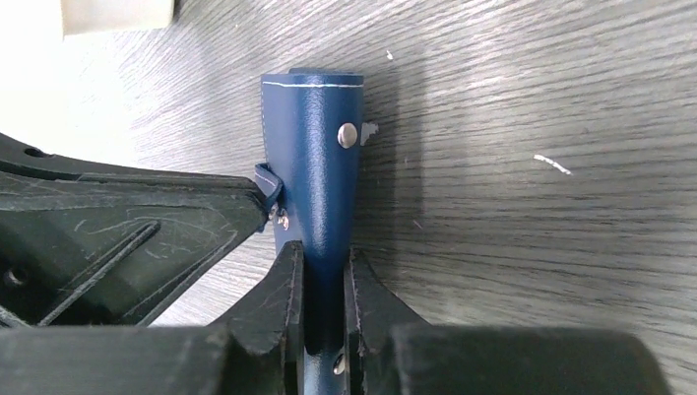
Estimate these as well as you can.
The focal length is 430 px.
Prompt: What is the depth value of pixel column 87, row 69? Reply in plain English.
Response: Pixel column 87, row 69 has a depth from the camera of 17 inches.

Prompt: Pixel column 696, row 369 or pixel column 348, row 251, farther from camera? Reply in plain English.
Response: In this photo, of pixel column 696, row 369 and pixel column 348, row 251, the more distant one is pixel column 348, row 251.

Prompt: Estimate depth: pixel column 331, row 34. Reply in plain English.
Response: From the lens, pixel column 331, row 34 is about 6 inches away.

Prompt: Camera distance of pixel column 627, row 133? Reply in plain English.
Response: Along the camera's viewing axis, pixel column 627, row 133 is 4 inches out.

Prompt: pixel column 525, row 32 further from lens than pixel column 416, row 238
Yes or no?
Response: no

Prompt: Calculate the distance from pixel column 416, row 238 to pixel column 331, row 34. Reply in plain English.
Response: The estimated distance from pixel column 331, row 34 to pixel column 416, row 238 is 3 inches.

